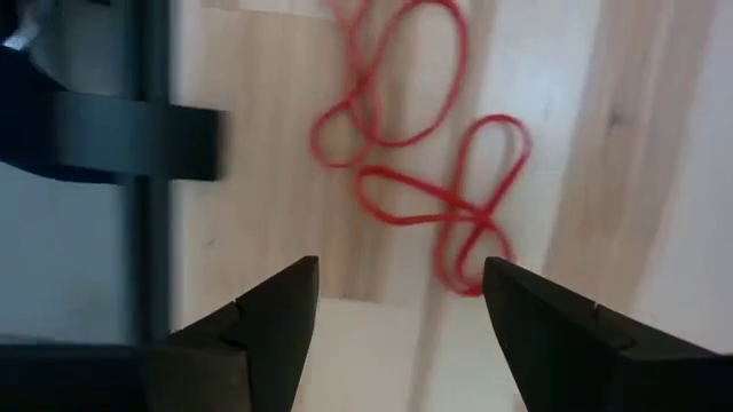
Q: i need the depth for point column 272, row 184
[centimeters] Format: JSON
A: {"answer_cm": 14}
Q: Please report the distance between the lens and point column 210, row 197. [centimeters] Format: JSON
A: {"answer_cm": 14}
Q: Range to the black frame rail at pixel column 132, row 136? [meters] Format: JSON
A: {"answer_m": 0.13}
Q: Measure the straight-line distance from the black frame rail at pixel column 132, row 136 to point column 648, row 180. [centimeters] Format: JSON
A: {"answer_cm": 18}
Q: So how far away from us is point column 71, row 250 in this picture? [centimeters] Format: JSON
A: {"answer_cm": 14}
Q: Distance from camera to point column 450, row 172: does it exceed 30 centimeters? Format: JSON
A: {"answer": false}
